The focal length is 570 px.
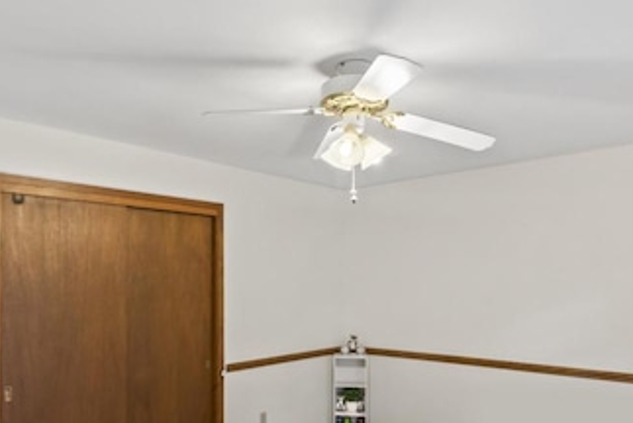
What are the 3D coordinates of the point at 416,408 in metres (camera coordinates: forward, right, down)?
(4.74, 0.84, 1.68)

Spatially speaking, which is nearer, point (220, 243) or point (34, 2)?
point (34, 2)

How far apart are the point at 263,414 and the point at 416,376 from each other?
1340mm

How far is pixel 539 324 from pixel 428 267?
3.32ft

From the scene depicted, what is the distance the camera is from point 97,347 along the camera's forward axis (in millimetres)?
3372

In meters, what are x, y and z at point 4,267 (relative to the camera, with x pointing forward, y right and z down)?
(2.99, -1.69, 0.31)

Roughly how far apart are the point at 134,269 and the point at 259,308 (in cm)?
119

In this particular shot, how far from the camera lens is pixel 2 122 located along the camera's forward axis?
305 cm

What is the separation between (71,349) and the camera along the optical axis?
3241mm

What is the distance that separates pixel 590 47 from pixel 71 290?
9.51 feet

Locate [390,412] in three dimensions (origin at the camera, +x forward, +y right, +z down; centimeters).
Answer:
(491, 65, 178)

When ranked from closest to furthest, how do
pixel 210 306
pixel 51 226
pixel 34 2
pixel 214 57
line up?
pixel 34 2
pixel 214 57
pixel 51 226
pixel 210 306

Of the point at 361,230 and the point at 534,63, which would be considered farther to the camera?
the point at 361,230

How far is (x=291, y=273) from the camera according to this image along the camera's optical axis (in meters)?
4.83

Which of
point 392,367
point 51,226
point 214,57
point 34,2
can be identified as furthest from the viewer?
point 392,367

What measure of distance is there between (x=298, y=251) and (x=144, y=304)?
1598 millimetres

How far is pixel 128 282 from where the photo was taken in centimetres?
361

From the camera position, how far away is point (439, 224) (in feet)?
15.7

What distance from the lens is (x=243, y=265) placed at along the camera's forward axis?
4.41 m

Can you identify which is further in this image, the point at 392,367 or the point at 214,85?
the point at 392,367

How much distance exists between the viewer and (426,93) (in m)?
2.80

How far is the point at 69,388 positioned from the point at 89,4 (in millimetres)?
2278

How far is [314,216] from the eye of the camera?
513 centimetres
